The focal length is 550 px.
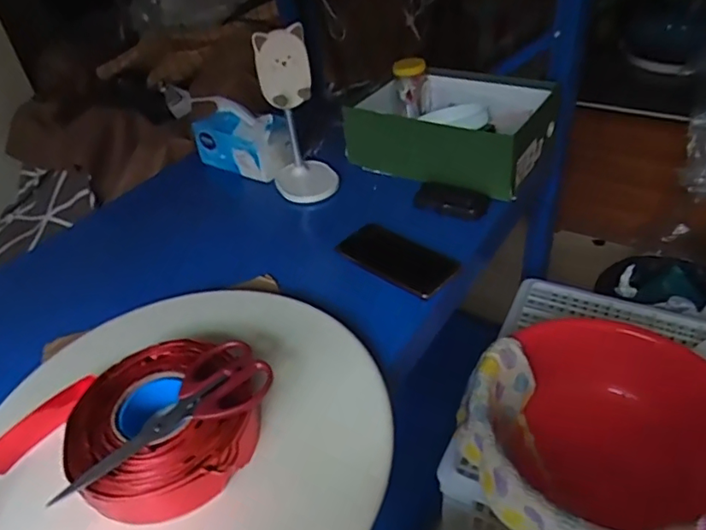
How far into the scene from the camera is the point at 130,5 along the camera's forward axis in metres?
1.409

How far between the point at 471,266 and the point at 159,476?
2.369 feet

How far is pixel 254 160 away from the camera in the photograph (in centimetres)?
94.5

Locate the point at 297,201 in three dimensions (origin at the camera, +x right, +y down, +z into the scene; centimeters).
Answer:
(-9.2, -10.6, 91.7)

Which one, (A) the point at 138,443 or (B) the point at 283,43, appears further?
(B) the point at 283,43

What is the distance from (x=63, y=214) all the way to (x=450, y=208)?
38.39 inches

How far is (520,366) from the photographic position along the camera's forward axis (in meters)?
0.762

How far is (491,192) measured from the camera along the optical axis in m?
0.930

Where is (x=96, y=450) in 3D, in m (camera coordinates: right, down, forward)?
(-0.226, 0.164, 0.484)

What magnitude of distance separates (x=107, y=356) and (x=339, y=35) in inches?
41.50

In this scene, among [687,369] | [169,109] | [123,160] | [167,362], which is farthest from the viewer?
[169,109]

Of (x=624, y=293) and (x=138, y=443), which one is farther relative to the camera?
(x=624, y=293)

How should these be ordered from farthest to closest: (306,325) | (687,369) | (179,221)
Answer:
(179,221)
(687,369)
(306,325)

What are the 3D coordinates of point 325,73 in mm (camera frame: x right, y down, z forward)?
(-71, -493, 1412)

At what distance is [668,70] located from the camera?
1.417 meters

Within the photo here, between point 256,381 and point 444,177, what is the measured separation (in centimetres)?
54.7

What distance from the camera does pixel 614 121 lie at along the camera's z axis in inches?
55.33

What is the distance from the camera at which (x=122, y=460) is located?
1.556 feet

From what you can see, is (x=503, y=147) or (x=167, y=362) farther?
(x=503, y=147)

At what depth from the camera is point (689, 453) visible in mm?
720

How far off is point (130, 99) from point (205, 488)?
4.293ft

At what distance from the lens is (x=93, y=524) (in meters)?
0.469

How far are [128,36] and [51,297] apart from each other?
2.572 feet
